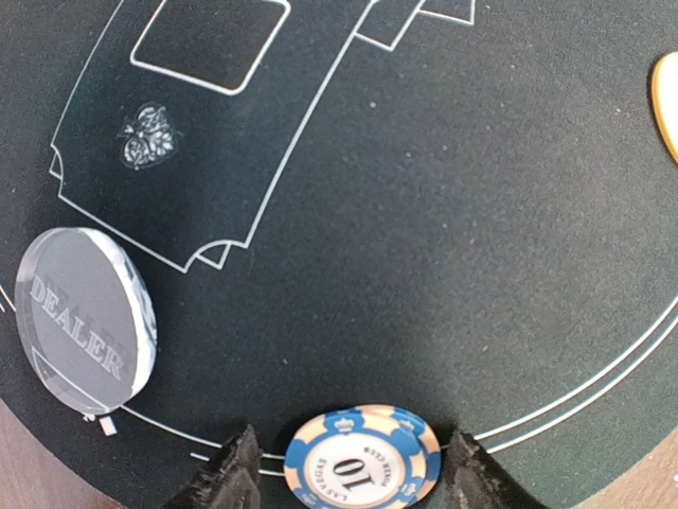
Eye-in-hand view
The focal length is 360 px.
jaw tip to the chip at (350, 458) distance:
6 mm
